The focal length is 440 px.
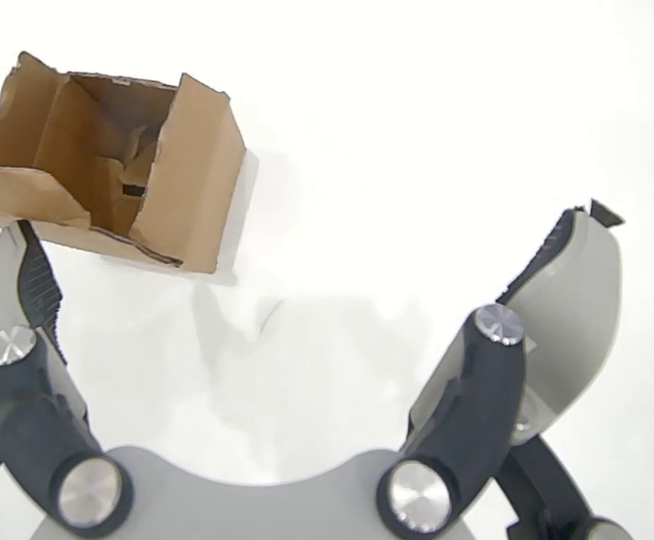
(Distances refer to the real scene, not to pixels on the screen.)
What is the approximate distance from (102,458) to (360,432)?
217mm

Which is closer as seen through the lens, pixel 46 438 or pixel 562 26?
pixel 46 438

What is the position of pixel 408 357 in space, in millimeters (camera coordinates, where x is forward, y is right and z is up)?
(266, 44, -49)

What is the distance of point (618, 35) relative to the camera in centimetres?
27.8

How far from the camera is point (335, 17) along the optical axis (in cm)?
27.0

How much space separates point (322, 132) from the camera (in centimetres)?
26.8

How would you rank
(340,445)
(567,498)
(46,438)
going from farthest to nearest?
(340,445)
(567,498)
(46,438)

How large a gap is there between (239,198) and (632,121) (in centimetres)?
25.3

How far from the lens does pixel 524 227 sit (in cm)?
27.1

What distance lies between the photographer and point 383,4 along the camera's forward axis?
0.272 m

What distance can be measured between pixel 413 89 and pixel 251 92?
0.104 m

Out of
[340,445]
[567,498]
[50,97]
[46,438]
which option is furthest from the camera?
[340,445]

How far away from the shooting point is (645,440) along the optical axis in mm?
269

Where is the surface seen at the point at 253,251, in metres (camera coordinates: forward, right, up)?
(0.264, -0.047, 0.011)

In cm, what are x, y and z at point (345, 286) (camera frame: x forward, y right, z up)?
(26.6, 0.8, -1.0)

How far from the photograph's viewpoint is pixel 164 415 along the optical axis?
0.852 ft

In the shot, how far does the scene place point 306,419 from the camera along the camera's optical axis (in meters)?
0.263

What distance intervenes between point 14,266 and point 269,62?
0.730 ft

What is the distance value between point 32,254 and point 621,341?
297 millimetres

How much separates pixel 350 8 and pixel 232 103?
0.339 feet

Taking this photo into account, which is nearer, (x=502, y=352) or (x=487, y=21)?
(x=502, y=352)

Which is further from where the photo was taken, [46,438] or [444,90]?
[444,90]

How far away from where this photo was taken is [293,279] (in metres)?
0.265
